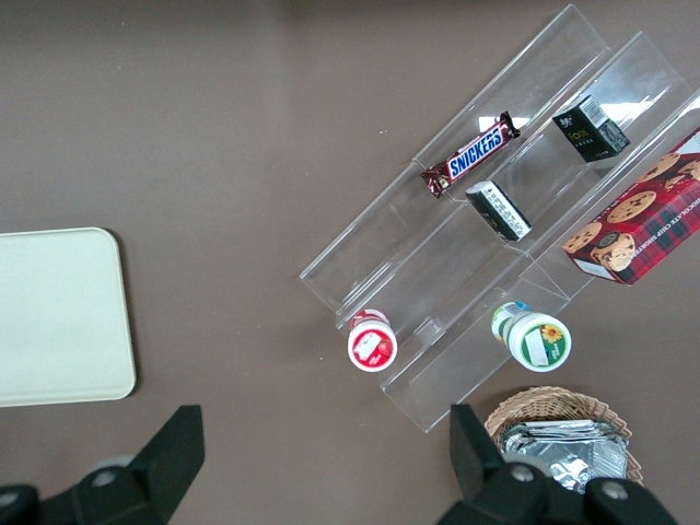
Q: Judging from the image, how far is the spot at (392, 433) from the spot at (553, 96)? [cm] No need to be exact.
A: Around 51 cm.
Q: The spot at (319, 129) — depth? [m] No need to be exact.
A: Around 0.59 m.
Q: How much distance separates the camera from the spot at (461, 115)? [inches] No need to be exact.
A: Around 23 in.
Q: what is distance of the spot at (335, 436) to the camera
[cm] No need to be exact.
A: Around 64 cm.
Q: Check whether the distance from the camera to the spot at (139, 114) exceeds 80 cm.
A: No.
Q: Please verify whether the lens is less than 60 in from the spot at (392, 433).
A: Yes.
